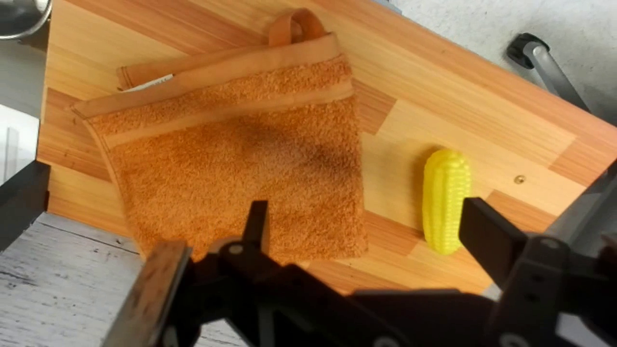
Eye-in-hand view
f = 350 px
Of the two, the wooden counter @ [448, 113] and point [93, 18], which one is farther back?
The wooden counter @ [448, 113].
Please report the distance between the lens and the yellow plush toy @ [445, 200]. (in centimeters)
26.4 centimeters.
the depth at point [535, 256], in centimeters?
10.2 centimeters.
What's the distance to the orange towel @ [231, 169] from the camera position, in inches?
9.8 inches.
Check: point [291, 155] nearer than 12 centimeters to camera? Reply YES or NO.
NO.
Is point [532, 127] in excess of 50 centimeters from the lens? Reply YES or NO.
NO.
